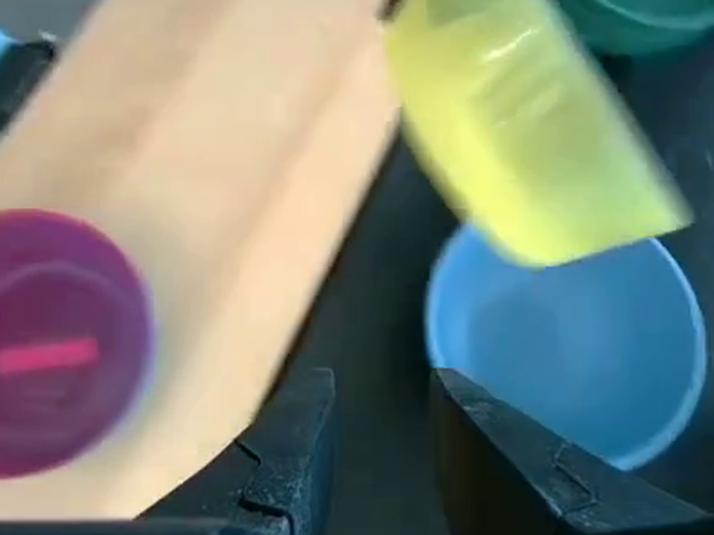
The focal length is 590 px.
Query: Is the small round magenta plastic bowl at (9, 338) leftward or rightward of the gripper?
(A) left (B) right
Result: (A)
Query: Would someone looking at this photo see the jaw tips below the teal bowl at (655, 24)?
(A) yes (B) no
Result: (A)
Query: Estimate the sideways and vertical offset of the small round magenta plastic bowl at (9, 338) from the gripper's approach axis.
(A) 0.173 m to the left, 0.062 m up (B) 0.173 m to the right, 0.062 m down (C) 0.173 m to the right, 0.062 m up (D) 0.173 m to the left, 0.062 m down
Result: (D)
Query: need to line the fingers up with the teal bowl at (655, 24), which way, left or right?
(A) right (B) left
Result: (A)
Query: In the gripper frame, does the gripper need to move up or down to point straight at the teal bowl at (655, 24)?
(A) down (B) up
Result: (B)
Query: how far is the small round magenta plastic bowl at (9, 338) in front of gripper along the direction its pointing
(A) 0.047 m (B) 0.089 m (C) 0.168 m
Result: (C)
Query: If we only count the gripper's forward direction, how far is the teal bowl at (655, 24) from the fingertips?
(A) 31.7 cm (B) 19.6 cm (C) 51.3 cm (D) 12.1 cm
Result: (A)
